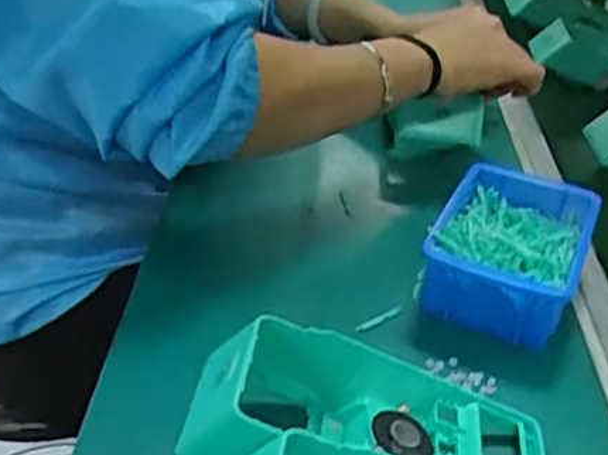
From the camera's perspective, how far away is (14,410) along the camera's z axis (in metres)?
0.806

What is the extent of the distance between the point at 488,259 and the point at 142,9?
26.1 centimetres

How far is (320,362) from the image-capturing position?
45.3 centimetres

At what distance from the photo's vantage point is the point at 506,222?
584 millimetres

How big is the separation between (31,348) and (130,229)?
14.4 centimetres

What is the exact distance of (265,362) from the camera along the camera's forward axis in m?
0.457

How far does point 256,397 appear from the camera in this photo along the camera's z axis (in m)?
0.466

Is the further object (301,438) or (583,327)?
(583,327)

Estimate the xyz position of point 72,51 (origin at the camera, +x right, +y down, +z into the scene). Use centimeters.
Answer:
(-13.6, -10.4, 49.0)

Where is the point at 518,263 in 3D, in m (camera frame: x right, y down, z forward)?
(0.138, 0.023, 0.530)

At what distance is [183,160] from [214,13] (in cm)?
8.9

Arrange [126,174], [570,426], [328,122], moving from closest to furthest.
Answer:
[570,426]
[328,122]
[126,174]

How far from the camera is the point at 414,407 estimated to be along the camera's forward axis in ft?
1.474

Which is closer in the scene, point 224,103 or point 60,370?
point 224,103

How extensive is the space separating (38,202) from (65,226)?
35 mm

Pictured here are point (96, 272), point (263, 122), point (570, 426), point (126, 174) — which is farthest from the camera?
point (96, 272)

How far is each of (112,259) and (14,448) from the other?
0.596 m

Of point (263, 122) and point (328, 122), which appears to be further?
point (328, 122)

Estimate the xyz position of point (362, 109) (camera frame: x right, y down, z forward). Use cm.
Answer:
(4.3, -8.6, 60.1)

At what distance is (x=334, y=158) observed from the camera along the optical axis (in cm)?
67.5

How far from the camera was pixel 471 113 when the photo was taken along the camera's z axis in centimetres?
72.7

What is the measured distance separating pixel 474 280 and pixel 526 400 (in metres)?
0.080

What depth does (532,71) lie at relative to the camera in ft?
2.242
